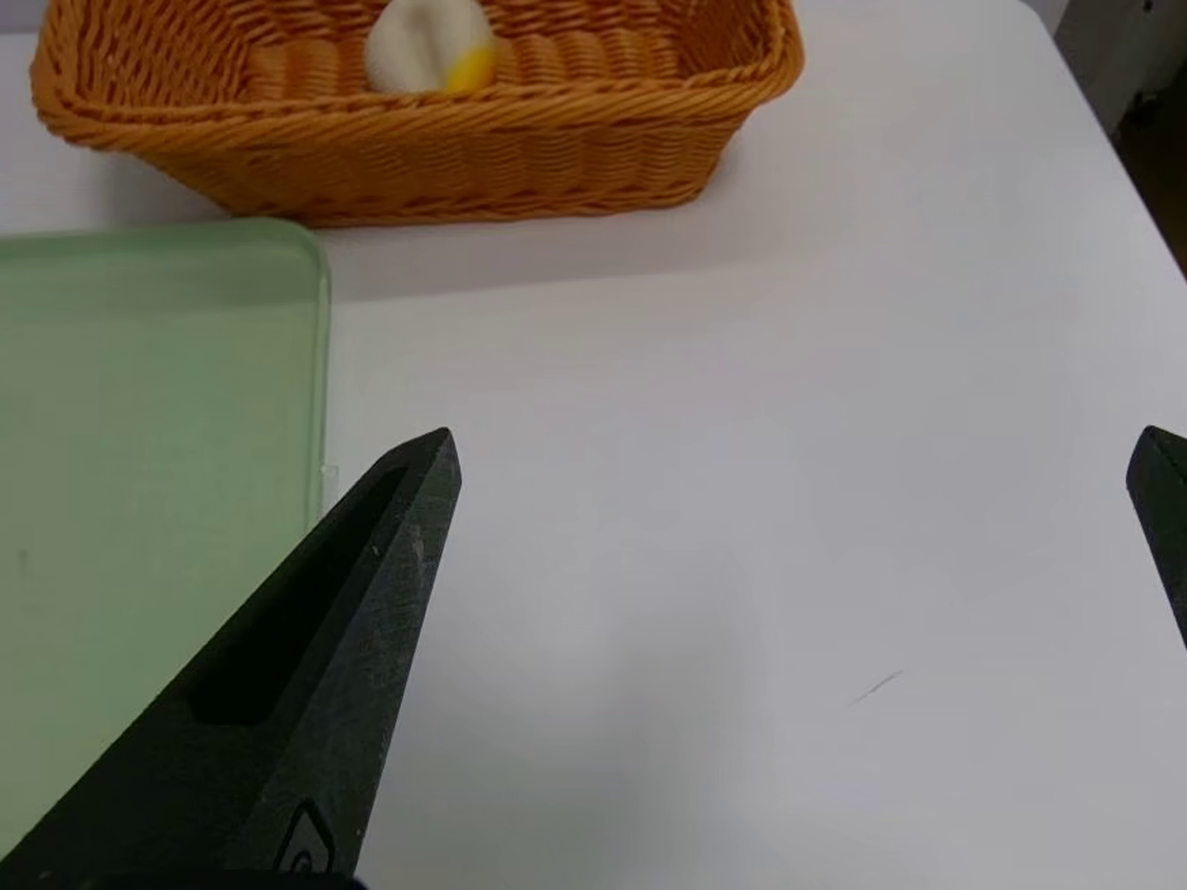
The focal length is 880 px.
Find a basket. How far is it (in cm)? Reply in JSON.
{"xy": [355, 161], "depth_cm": 35.8}
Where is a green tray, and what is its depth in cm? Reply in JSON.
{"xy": [83, 371], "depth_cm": 36.1}
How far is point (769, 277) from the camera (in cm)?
41.3
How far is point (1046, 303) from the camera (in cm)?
41.6
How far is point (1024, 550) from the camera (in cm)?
35.1
